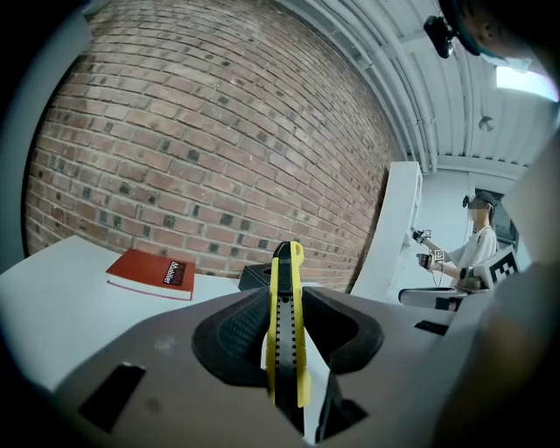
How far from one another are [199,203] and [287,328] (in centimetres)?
45.2

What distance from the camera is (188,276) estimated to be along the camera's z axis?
0.342m

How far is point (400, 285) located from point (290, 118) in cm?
176.7

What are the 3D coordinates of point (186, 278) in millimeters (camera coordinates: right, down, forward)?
(-284, 163, 326)

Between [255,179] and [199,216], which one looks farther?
[255,179]

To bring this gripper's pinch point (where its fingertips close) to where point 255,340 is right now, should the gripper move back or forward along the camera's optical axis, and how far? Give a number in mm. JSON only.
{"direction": "back", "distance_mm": 40}

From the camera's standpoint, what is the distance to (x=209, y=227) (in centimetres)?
43.5

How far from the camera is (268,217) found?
1.793ft

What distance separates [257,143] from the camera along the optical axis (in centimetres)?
45.5

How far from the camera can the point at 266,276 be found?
43.2cm

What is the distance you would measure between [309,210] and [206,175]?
480mm

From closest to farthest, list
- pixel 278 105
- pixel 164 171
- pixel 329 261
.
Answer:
1. pixel 164 171
2. pixel 278 105
3. pixel 329 261

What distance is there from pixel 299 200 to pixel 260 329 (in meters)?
0.572

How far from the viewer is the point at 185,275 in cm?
33.9

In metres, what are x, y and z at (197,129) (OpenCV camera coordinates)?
(-0.283, -0.314, 0.340)

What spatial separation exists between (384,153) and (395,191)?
1.402ft

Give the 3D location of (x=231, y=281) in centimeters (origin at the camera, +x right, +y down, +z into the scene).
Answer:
(-20.1, 22.6, 47.8)

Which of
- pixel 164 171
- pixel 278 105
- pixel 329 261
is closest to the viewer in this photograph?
pixel 164 171

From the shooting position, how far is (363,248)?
1085mm

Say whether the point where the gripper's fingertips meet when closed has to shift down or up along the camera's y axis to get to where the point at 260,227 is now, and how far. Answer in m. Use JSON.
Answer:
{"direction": "up", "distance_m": 0.041}

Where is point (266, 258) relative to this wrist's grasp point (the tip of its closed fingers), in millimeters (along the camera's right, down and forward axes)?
(-80, 103, 472)

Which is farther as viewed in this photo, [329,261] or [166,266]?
[329,261]

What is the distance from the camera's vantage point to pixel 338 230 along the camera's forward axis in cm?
81.6

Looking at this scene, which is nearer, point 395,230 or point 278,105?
point 278,105

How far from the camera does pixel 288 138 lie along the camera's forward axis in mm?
513

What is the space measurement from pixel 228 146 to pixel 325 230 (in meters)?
0.641

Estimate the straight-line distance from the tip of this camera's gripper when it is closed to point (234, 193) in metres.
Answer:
0.424
